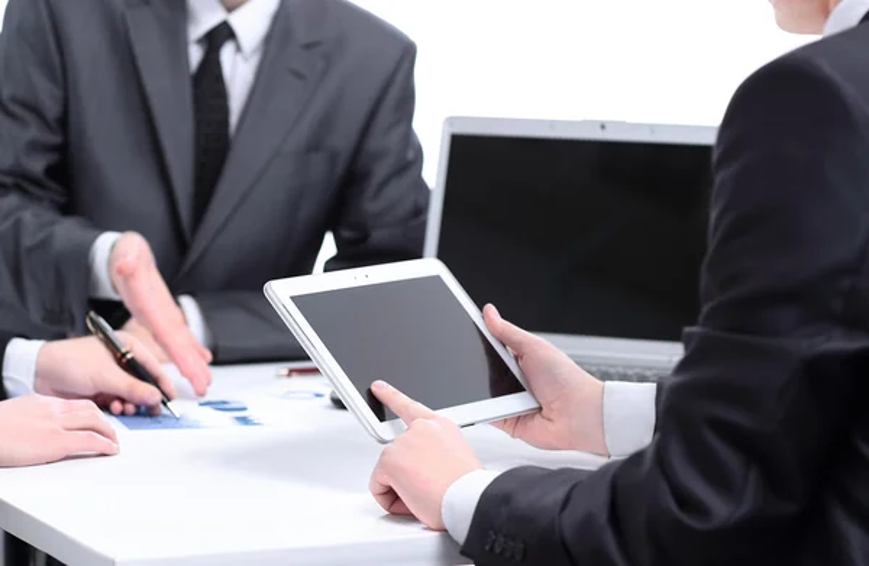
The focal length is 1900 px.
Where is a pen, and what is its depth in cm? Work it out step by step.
Position in the image: (125, 356)
Edge pixels: (87, 313), (180, 417)
Size in pixels = sqrt((180 - 87)^2 + (417 - 313)^2) = 140 px
Real size: about 13.6 cm
Distance = focal length * real size / size in pixels = 1900 * 13.6 / 140 = 184.6 cm
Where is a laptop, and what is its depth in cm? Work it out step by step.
Position in the image: (578, 233)
Edge pixels: (442, 155), (697, 297)
Size in pixels = sqrt((697 - 442)^2 + (297 - 155)^2) = 292 px
Real size: about 31.4 cm
Distance = focal length * real size / size in pixels = 1900 * 31.4 / 292 = 204.3 cm
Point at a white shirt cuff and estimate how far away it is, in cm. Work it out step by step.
Position in the image: (629, 416)
Edge pixels: (624, 456), (632, 384)
Size in pixels = sqrt((632 - 624)^2 + (456 - 384)^2) = 72 px
Real size: about 6.3 cm
Distance = focal length * real size / size in pixels = 1900 * 6.3 / 72 = 166.2 cm
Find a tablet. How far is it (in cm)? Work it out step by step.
Position in the image: (401, 343)
Edge pixels: (265, 285), (538, 404)
Size in pixels = sqrt((538 - 265)^2 + (404 - 285)^2) = 298 px
Real size: about 25.5 cm
Distance = focal length * real size / size in pixels = 1900 * 25.5 / 298 = 162.6 cm
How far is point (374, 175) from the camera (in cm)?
236.9
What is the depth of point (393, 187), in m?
2.360
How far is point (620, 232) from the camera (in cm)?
203.0
